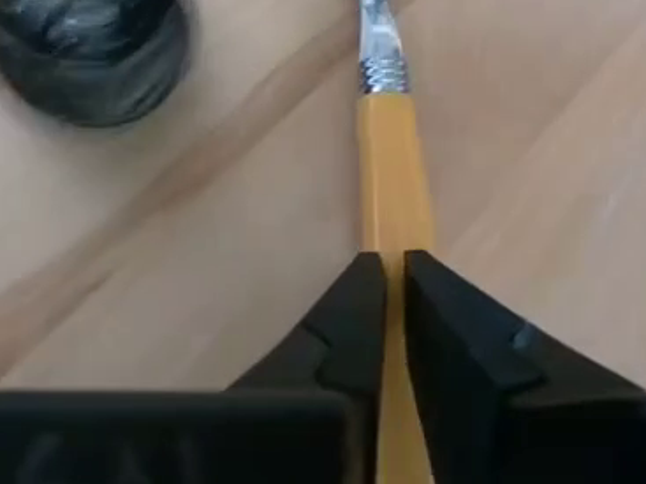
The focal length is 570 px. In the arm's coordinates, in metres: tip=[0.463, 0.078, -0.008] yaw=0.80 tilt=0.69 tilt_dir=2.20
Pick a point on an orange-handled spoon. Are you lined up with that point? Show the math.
Orange-handled spoon: pixel (382, 120)
Where the gripper would land if lowered vertically: (388, 272)
Gap right in the image ~ -0.004 m
Gap up in the image ~ 0.026 m
Image right, in the arm's axes = (cos(yaw), sin(yaw)) = (cos(0.80), sin(0.80)) = (0.697, 0.717)
Image up, in the arm's axes = (-sin(yaw), cos(yaw)) = (-0.717, 0.697)
Move = gap right * image right + gap up * image up = -0.004 * (0.697, 0.717) + 0.026 * (-0.717, 0.697) = (-0.021, 0.015) m
New position = tip + move = (0.463, 0.078) + (-0.021, 0.015) = (0.442, 0.093) m
Length of the move = sqrt((-0.021)**2 + 0.015**2) = 0.026 m
Lined up (within 0.02 m)? 0.026 >= 0.02, so no
